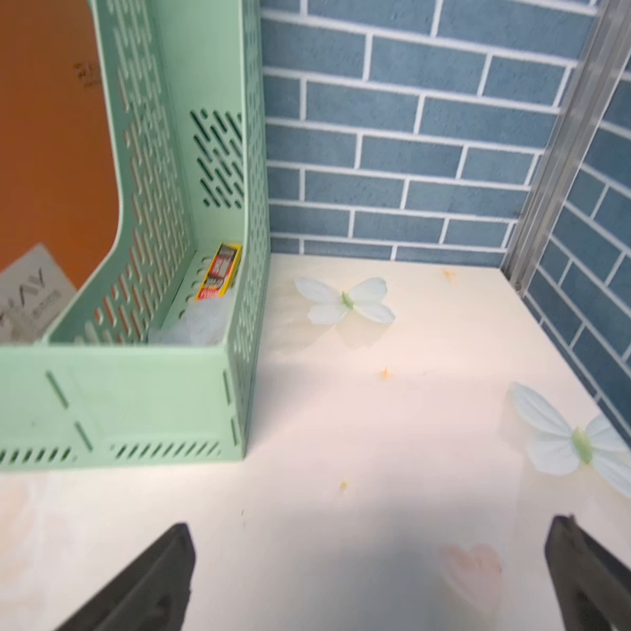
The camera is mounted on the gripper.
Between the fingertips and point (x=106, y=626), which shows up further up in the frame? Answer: The fingertips
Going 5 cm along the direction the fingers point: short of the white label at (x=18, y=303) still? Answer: Yes
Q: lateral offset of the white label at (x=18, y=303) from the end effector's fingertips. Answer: 0.185 m left
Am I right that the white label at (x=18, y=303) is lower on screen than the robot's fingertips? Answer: No
